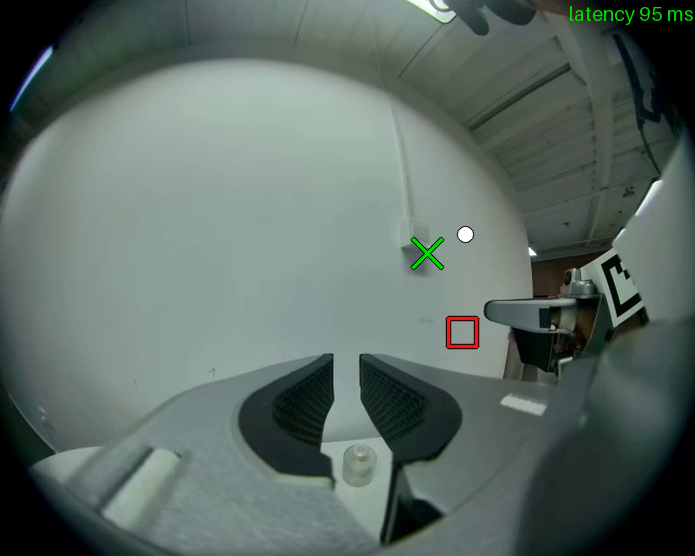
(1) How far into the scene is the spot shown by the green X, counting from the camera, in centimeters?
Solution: 52.3
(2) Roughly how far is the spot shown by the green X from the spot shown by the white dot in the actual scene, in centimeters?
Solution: 31.2
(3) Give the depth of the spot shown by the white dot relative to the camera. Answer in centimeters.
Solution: 64.2
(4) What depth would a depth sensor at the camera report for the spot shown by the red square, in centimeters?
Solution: 57.1
